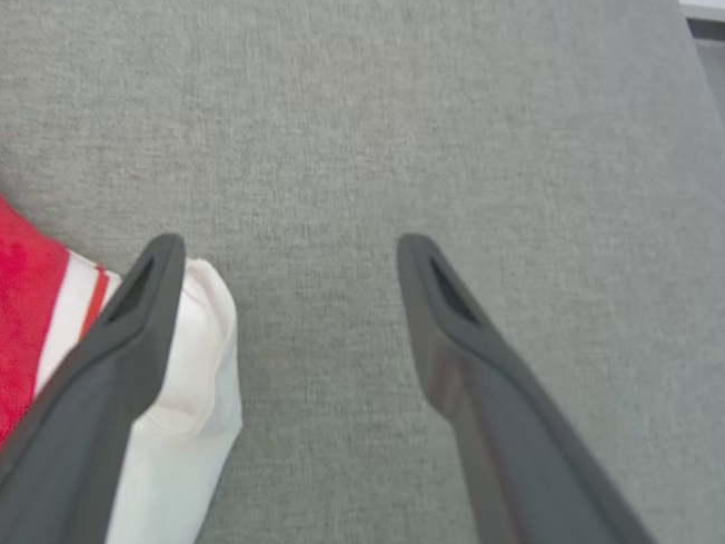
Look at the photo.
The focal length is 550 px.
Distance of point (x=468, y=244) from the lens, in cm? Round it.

21 centimeters

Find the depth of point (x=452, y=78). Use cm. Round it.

23 centimeters

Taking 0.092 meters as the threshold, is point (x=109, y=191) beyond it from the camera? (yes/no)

yes

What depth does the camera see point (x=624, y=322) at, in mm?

225 millimeters

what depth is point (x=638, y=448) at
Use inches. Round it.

8 inches

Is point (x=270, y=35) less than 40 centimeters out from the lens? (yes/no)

yes

